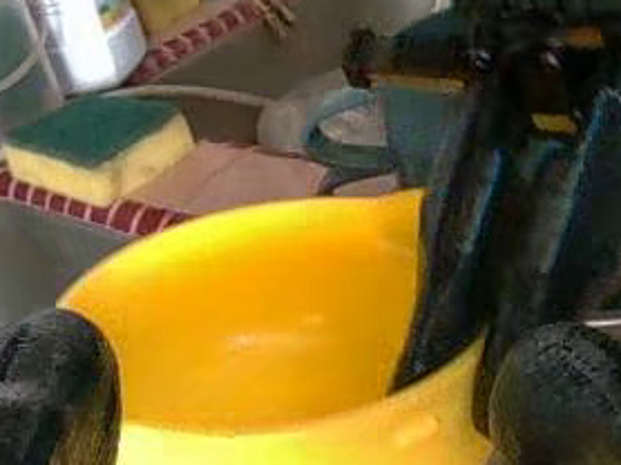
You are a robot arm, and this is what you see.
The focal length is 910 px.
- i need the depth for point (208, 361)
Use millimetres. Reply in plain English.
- Measured from the camera, point (208, 361) is 251 mm away.
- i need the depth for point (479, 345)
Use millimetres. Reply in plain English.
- Measured from the camera, point (479, 345) is 185 mm away.
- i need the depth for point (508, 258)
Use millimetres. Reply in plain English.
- Measured from the camera, point (508, 258) is 186 mm away.
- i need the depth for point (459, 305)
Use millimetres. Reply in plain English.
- Measured from the camera, point (459, 305) is 188 mm away.
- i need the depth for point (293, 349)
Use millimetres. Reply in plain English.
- Measured from the camera, point (293, 349) is 257 mm away.
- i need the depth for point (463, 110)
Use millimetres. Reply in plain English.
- Measured from the camera, point (463, 110) is 199 mm away.
